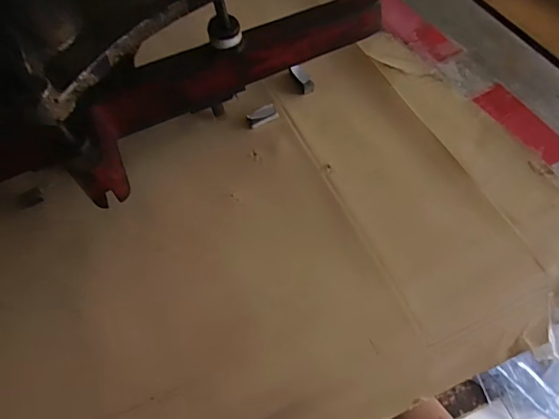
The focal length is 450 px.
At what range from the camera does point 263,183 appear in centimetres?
35.9

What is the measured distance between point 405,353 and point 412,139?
0.555 ft

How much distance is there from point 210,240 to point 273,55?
0.502 ft

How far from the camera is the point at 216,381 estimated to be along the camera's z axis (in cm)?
28.2

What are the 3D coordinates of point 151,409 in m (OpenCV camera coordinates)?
(-0.076, 0.119, 0.275)

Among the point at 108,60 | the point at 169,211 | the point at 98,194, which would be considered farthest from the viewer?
the point at 169,211

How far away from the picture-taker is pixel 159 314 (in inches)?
12.05

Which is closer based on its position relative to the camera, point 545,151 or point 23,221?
point 545,151

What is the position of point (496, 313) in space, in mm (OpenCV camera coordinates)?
(143, 69, 290)

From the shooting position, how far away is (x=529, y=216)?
0.306 meters

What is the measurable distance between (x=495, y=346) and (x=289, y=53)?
0.265 meters

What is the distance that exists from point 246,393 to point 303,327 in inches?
2.04

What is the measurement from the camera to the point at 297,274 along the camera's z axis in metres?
0.311

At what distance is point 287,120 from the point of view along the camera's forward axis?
1.272ft

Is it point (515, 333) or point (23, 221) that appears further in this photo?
point (23, 221)

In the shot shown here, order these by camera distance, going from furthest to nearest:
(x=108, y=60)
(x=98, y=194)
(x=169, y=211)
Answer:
(x=169, y=211)
(x=98, y=194)
(x=108, y=60)

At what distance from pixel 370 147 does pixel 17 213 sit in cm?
29.0

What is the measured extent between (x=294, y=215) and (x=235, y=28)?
0.473ft

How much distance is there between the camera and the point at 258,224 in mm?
339

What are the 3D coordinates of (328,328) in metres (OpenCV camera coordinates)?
(0.031, 0.076, 0.286)

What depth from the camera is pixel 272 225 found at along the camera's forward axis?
0.336m

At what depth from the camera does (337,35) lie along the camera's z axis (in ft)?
1.206
